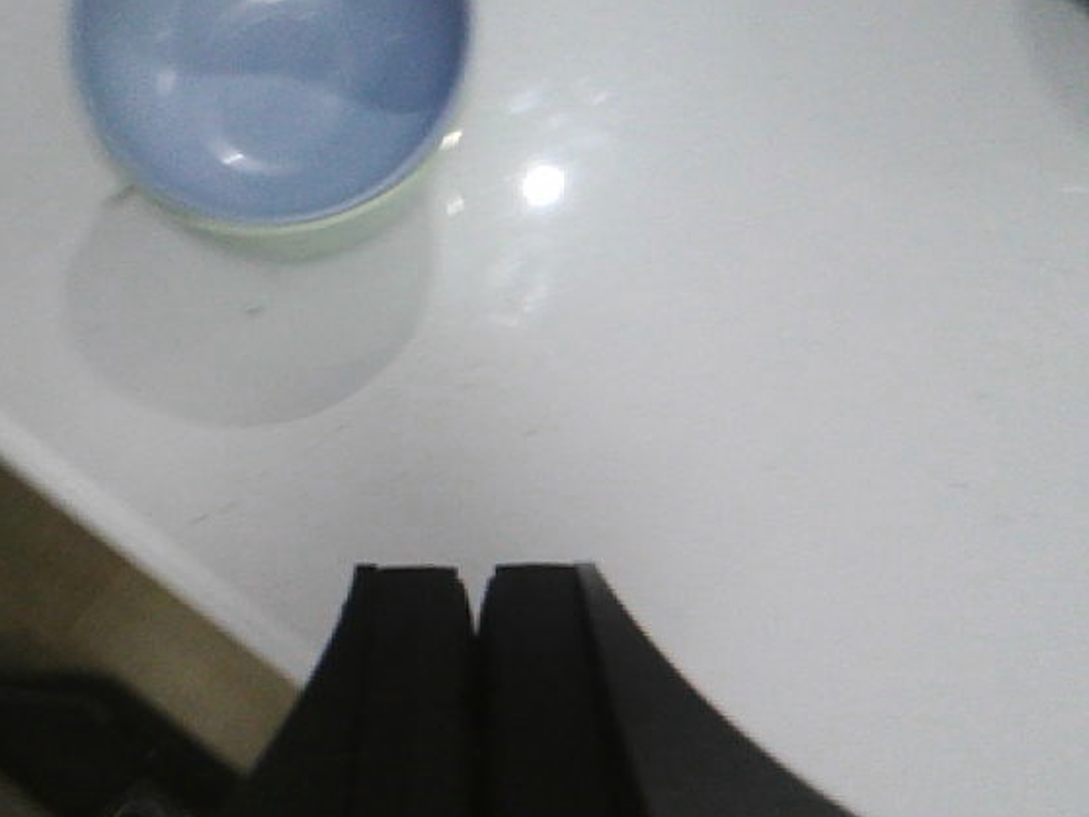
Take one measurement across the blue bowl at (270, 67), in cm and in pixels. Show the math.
True size ≈ 13.0 cm
Opposite edges: (79, 82), (459, 82)
Apparent size = 459 − 79 = 380 px
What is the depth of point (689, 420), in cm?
35.9
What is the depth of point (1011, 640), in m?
0.335
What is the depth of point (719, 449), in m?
0.356
